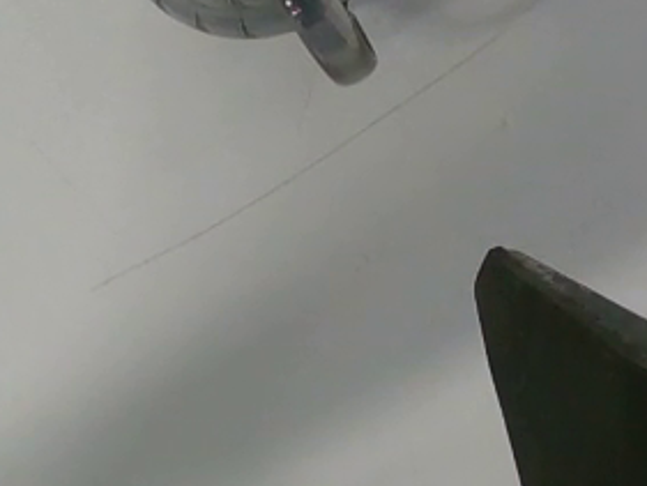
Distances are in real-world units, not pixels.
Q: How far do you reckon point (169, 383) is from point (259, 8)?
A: 15.3 centimetres
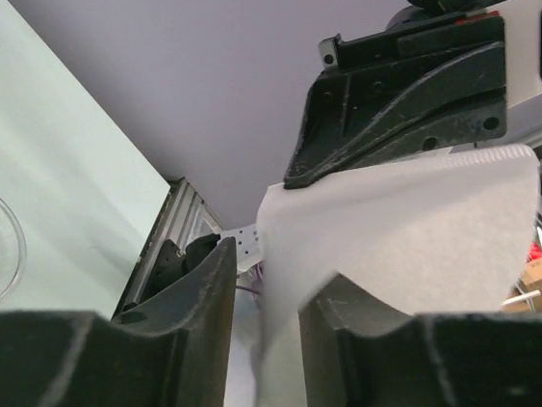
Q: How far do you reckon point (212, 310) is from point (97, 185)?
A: 62.3 centimetres
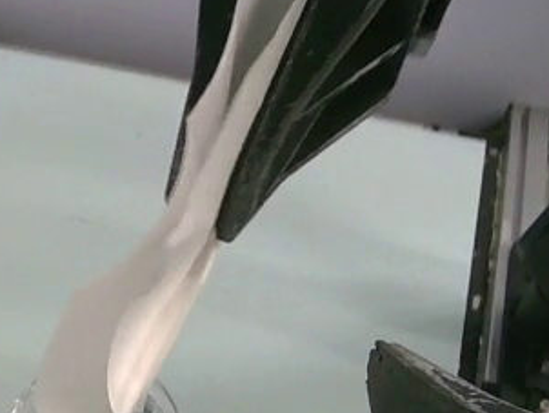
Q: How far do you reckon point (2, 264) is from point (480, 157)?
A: 53.3 centimetres
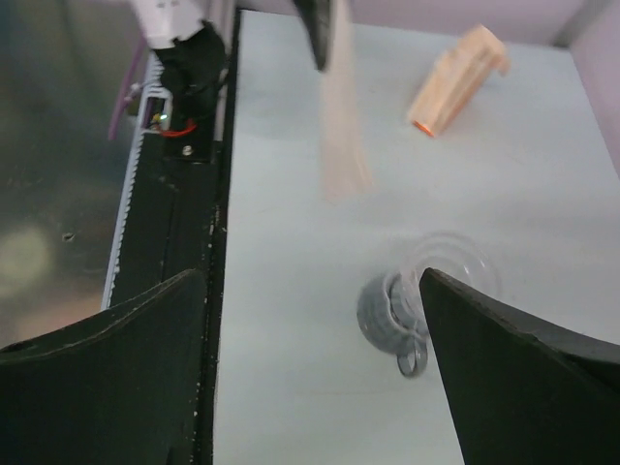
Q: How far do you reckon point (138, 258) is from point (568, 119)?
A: 80.2 centimetres
